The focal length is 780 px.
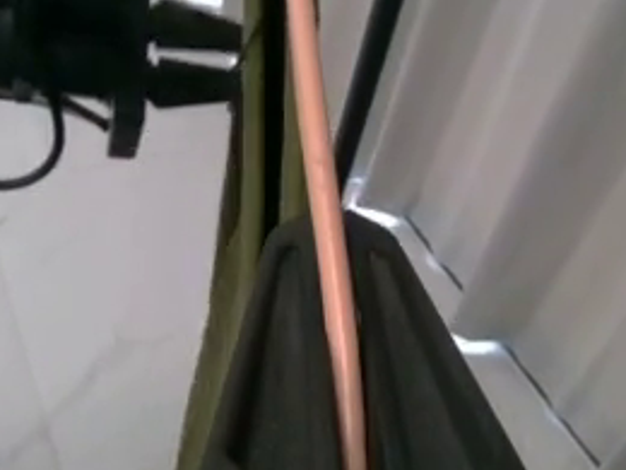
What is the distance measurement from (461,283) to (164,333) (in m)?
0.667

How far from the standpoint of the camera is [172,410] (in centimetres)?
136.2

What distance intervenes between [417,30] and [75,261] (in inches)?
32.88

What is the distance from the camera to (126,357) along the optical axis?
4.669 ft

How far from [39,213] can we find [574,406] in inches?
45.48

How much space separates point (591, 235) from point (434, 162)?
17.47 inches

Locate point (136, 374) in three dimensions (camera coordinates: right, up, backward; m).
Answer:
(-0.327, -0.257, -1.402)

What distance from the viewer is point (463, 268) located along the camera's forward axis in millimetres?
1723

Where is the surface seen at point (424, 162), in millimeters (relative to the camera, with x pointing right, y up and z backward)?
(248, 162, -1780)

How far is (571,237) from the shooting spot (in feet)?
4.727

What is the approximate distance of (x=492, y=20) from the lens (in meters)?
1.536

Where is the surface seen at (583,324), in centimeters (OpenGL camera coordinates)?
(49.6, -16.5, -146.2)

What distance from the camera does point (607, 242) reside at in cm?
139.1

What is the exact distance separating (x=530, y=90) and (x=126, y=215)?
2.845ft

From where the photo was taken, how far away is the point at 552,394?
5.099 feet

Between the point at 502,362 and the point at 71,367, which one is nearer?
the point at 71,367

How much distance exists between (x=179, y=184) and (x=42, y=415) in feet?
2.200

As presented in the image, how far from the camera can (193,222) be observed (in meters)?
1.711

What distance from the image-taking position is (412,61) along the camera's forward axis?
1633 mm
